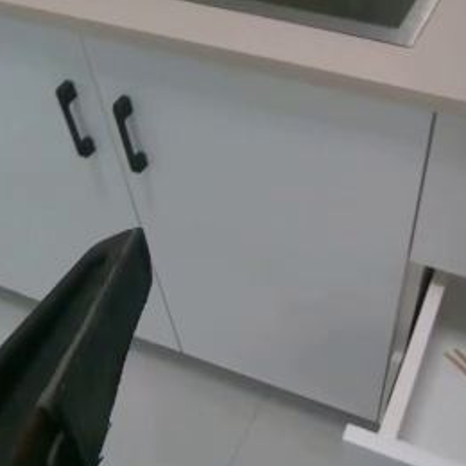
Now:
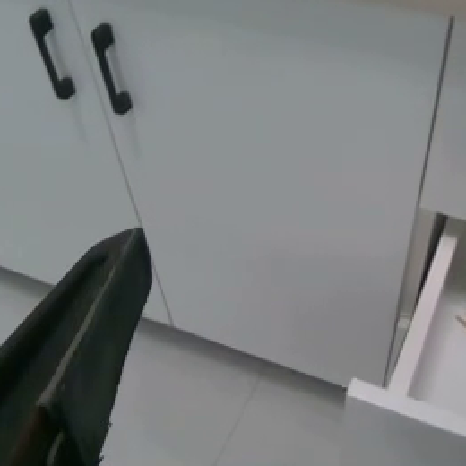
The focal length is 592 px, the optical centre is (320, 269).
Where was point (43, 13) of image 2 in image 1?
[69, 84]
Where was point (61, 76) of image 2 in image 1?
[83, 136]
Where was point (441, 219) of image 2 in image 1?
[429, 271]
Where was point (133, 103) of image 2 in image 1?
[149, 162]
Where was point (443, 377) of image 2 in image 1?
[431, 410]
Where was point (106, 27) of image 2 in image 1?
[126, 99]
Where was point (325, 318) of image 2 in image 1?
[324, 350]
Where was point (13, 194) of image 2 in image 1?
[33, 232]
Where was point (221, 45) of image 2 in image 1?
[230, 120]
